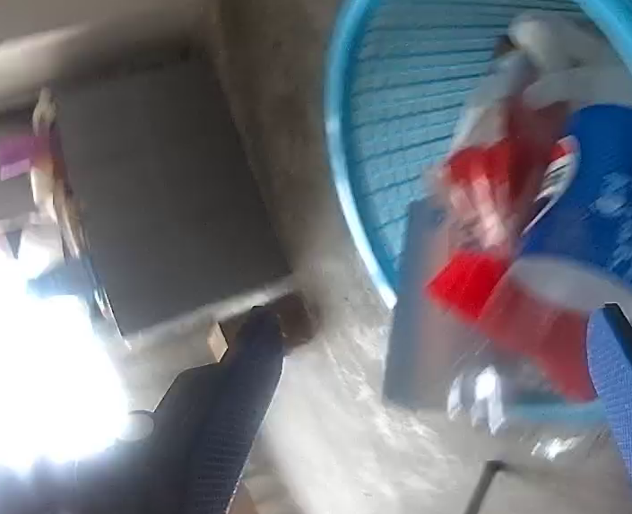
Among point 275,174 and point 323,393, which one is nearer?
point 275,174

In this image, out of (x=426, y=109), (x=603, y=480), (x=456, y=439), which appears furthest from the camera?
(x=456, y=439)

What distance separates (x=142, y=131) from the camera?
115.8cm

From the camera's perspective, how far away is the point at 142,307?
3.629 ft

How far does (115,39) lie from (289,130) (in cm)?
51.6

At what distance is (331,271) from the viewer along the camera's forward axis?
0.99m

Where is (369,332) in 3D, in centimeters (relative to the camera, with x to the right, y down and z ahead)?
(8.8, 12.8, 93.1)

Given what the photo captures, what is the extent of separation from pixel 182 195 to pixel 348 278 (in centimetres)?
44.6

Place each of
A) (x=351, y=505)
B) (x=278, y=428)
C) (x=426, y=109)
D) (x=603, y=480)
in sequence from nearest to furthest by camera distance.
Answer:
(x=426, y=109) → (x=603, y=480) → (x=351, y=505) → (x=278, y=428)

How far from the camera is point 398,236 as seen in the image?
356 mm

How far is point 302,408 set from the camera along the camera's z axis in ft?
5.23

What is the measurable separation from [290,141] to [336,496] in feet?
4.05

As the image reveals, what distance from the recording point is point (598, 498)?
544 millimetres

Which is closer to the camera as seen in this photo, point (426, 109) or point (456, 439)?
point (426, 109)

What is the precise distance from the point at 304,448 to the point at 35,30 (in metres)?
1.46

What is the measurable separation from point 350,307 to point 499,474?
0.38m

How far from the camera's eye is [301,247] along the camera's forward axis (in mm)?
1082

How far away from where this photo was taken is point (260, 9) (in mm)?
890

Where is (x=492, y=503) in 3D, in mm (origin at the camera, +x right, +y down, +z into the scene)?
(253, 393, 774)

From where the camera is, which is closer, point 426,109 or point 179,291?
point 426,109

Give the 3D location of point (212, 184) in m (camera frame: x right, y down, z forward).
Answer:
(-0.227, -0.152, 1.189)

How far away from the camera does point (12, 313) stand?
224.1 centimetres

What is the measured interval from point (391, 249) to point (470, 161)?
0.381 ft
